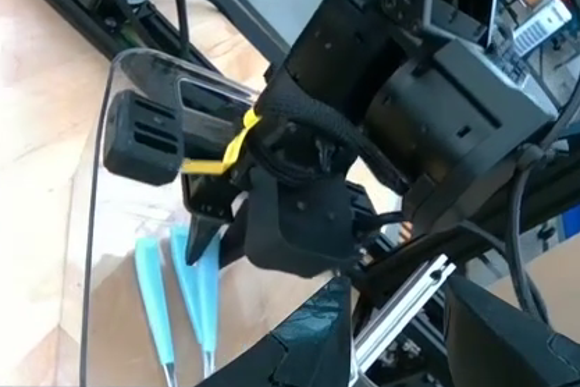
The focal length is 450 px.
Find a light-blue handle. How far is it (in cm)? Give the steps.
Position in the image: (146, 252)
Opposite edges: (145, 239), (162, 363)
Size in pixels = √((162 − 145)² + (363 − 239)²) = 125 px
Real size ≈ 8.8 cm
Depth = focal length × real size ÷ size in pixels = 450 × 8.8 ÷ 125 = 31.7 cm
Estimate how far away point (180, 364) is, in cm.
30.8
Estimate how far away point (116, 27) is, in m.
0.383
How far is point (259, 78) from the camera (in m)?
0.514
